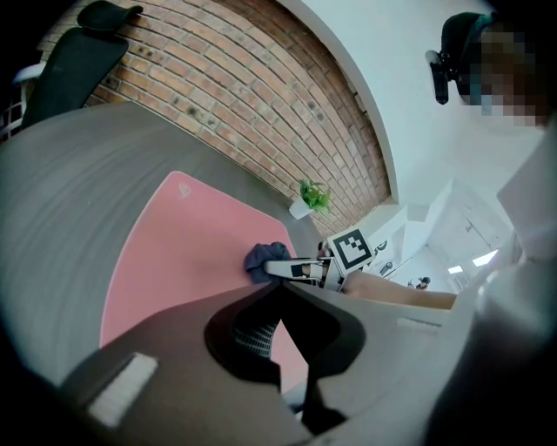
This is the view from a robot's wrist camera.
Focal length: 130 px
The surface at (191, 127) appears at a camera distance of 43.1 cm.
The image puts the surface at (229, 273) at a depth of 21.6 cm.
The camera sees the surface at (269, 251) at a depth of 24.6 cm.
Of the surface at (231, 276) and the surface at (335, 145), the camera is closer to the surface at (231, 276).
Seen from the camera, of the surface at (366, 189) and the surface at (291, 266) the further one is the surface at (366, 189).
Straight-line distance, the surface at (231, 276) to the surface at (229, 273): 0.7 cm.
